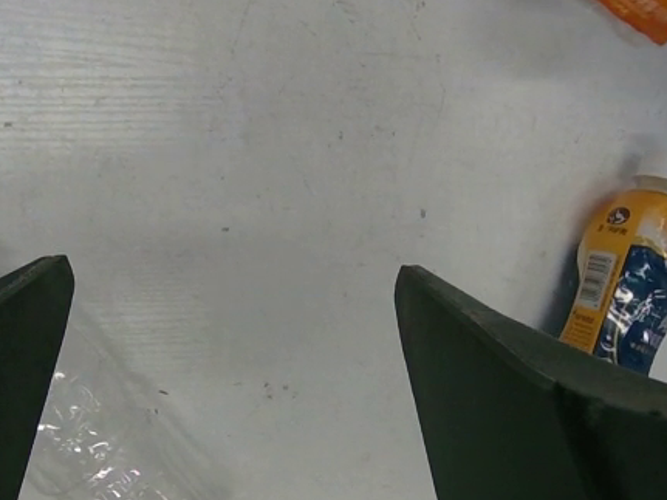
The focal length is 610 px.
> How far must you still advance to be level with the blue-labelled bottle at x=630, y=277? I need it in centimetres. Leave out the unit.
11.3
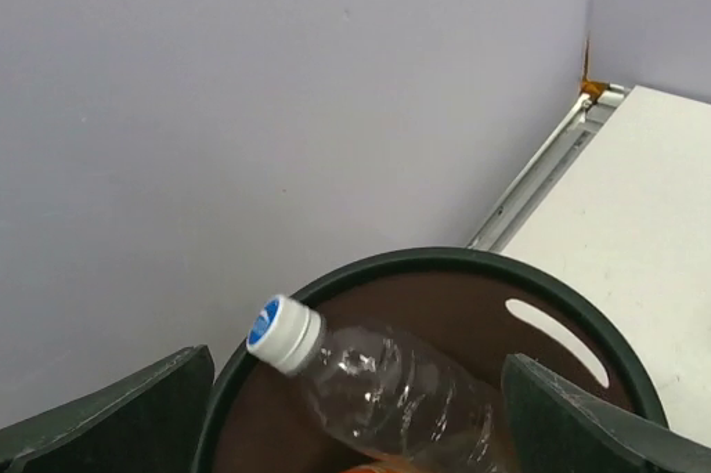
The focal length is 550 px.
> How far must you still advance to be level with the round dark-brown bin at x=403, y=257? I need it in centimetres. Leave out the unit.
9.9
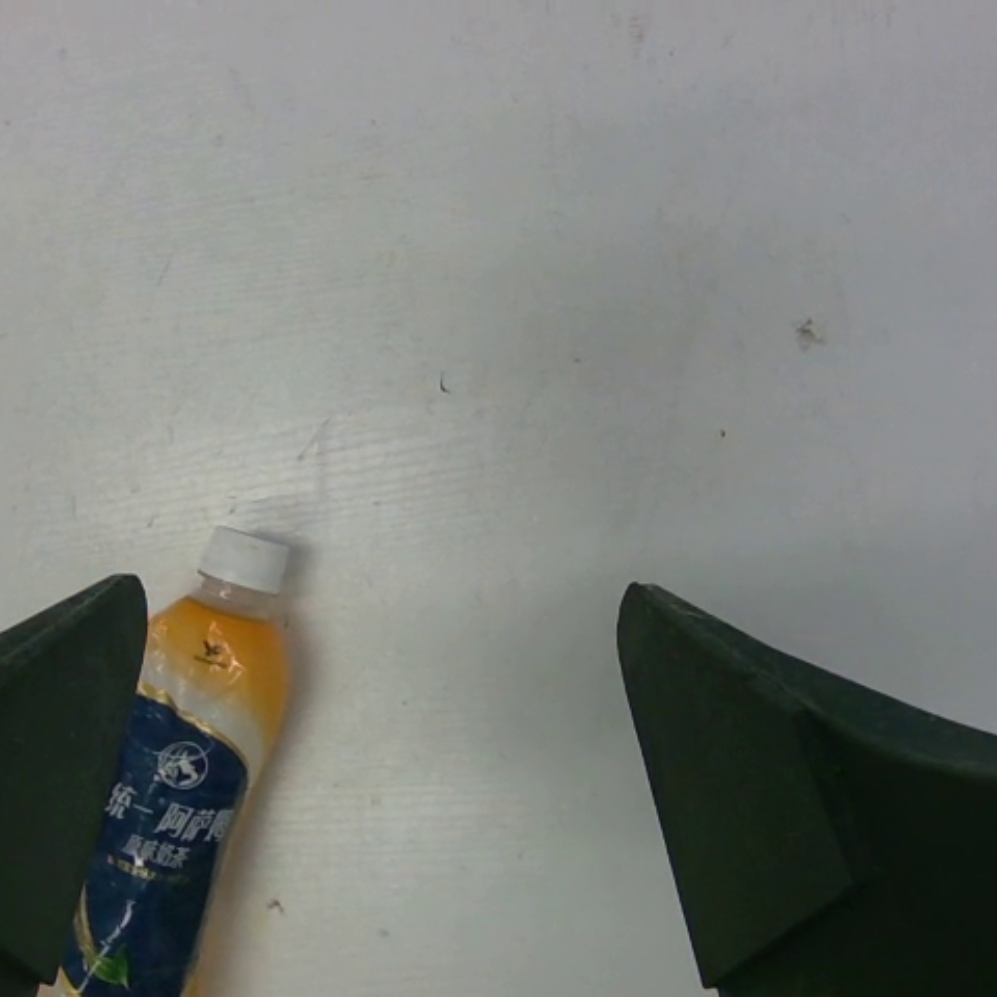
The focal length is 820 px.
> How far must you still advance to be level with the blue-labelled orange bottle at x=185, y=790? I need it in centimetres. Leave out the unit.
2.3
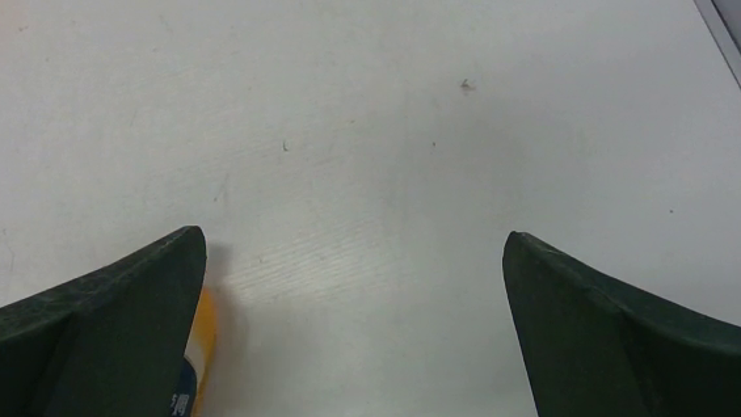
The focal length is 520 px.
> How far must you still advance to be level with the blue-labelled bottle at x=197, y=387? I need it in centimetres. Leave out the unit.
2.6
